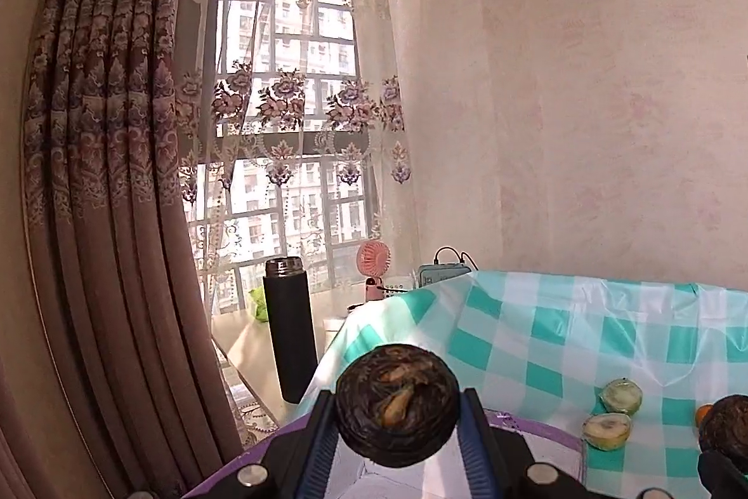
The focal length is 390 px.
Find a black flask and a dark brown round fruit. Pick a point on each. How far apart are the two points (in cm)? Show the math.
Black flask: at (288, 324), depth ~ 55.0 cm
Dark brown round fruit: at (396, 404), depth ~ 10.8 cm
Offset in the image plane ~ 16.1 cm
Depth offset = 55.0 - 10.8 = 44.2 cm
Distance = sqrt(offset in the image plane**2 + depth offset**2) = sqrt(16.1**2 + 44.2**2) = 47.0 cm
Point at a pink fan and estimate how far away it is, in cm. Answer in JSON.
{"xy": [372, 262], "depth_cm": 93.3}
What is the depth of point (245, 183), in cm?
104.2
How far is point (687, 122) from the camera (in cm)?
70.4
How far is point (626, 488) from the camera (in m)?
0.348
